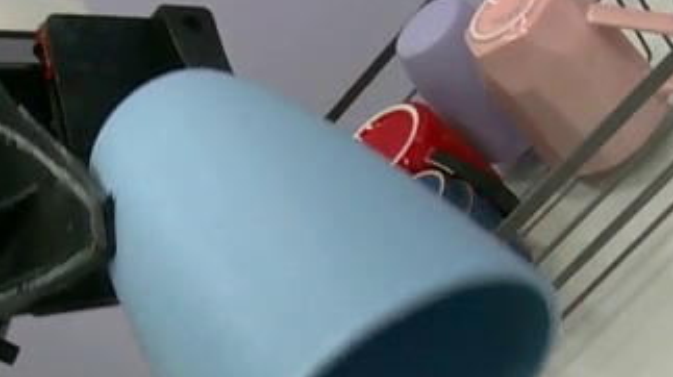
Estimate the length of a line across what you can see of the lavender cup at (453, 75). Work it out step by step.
True size ≈ 11.6 cm
Opposite edges: (423, 6), (490, 161)
Size in the image = √((490 − 423)² + (161 − 6)²) = 169 px
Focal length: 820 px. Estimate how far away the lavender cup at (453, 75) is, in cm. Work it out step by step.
Distance from the camera = focal length × true size ÷ size in the image = 820 × 11.6 ÷ 169 = 56.3 cm
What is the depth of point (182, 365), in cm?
15.6
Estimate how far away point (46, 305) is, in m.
0.252
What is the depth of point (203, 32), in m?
0.293
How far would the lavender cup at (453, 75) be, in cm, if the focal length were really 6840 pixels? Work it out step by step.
Distance from the camera = focal length × true size ÷ size in the image = 6840 × 11.6 ÷ 169 = 469.5 cm
